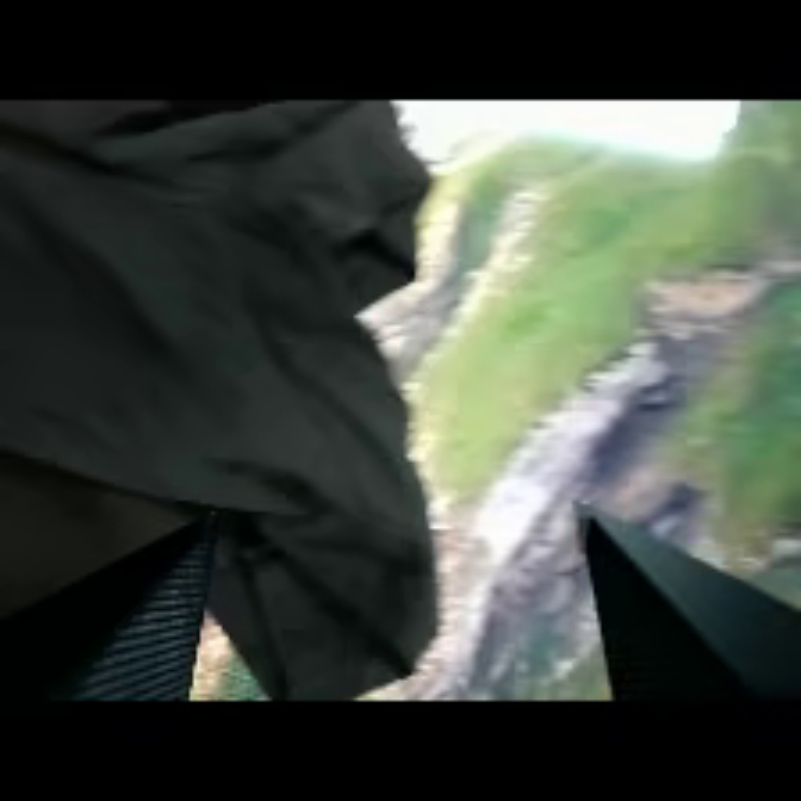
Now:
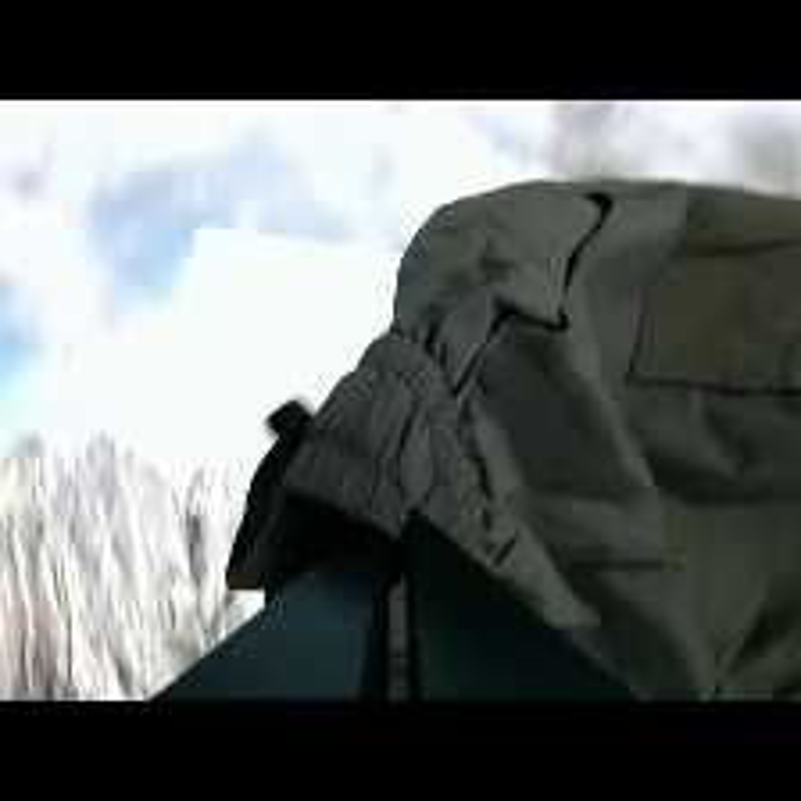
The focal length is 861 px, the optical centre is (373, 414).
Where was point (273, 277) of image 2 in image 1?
out of view
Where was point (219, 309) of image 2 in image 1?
out of view
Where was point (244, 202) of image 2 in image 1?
out of view
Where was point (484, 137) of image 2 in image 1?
out of view
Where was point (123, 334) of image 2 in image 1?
out of view
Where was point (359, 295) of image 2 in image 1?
out of view
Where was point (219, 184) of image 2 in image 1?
out of view
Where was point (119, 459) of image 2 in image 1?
out of view
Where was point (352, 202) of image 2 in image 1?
out of view
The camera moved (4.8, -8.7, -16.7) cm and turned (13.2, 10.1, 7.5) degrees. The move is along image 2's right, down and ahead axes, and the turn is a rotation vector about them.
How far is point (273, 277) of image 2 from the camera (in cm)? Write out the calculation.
In image 1: out of view, so can't triangulate
Depth by eye ≈ 46.2 cm
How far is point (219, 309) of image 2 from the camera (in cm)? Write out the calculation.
In image 1: out of view, so can't triangulate
Depth by eye ≈ 45.0 cm
